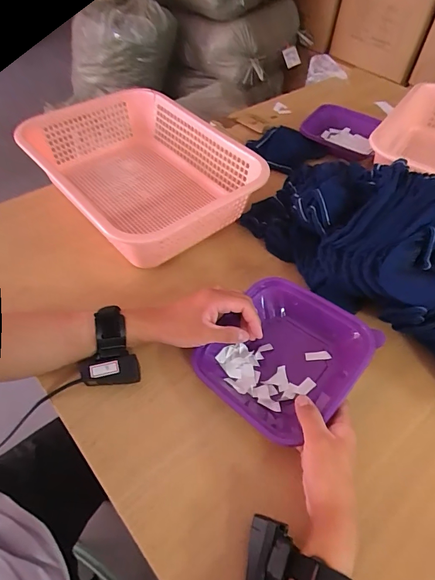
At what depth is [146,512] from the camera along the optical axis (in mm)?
402

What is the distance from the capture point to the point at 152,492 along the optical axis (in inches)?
16.17

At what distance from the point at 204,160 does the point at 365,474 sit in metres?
0.625

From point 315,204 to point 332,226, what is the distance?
0.146 feet

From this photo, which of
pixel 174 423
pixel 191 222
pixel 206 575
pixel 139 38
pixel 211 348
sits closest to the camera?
pixel 206 575

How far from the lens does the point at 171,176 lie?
0.810m

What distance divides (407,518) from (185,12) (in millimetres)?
2825

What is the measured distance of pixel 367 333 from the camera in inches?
17.97

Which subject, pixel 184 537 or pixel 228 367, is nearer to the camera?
pixel 184 537

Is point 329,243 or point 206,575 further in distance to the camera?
point 329,243

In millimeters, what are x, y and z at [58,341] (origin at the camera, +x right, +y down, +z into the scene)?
(-197, 63, 472)

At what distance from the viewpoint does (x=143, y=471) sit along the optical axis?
0.423 metres

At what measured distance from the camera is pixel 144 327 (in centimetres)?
47.8

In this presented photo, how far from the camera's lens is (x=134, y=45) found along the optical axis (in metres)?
2.079

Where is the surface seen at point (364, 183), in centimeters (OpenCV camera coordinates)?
(22.5, -16.4, 58.4)

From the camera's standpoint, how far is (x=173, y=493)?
40.9cm

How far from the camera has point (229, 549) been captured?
37.8 cm

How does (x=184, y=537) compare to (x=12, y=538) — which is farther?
(x=12, y=538)

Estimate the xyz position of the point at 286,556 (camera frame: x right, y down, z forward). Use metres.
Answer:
(0.062, 0.240, 0.343)

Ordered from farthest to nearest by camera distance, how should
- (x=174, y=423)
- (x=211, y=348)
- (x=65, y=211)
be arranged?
(x=65, y=211) → (x=211, y=348) → (x=174, y=423)

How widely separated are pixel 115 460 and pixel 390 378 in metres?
0.359

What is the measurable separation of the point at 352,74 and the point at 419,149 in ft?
1.521

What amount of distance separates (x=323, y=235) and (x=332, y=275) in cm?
6.6
